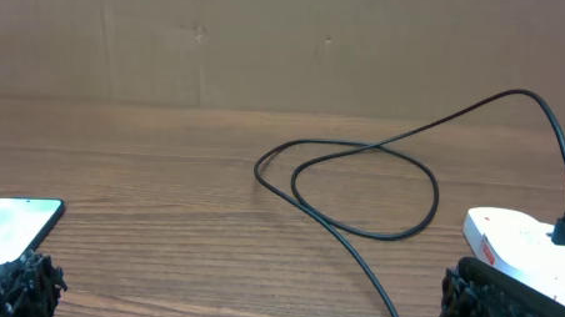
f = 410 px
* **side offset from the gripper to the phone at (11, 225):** 9.0 in left
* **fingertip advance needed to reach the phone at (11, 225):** 9.0 in
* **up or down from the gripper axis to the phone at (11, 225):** down
